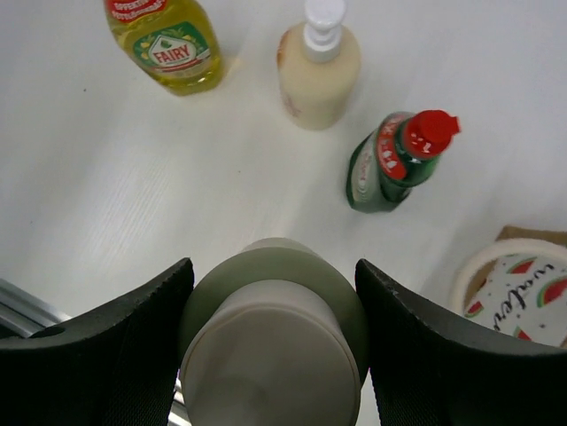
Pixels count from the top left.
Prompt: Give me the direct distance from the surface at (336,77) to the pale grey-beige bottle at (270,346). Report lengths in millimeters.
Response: 261 mm

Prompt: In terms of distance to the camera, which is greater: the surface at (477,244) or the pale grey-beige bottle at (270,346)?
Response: The surface at (477,244)

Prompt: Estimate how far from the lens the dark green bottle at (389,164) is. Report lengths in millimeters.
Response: 256 mm

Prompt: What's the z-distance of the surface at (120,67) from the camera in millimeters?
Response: 431 mm

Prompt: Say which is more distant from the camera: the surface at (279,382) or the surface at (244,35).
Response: The surface at (244,35)

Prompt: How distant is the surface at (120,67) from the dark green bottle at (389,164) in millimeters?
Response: 364 mm

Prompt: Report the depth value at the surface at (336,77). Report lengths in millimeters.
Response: 298 mm

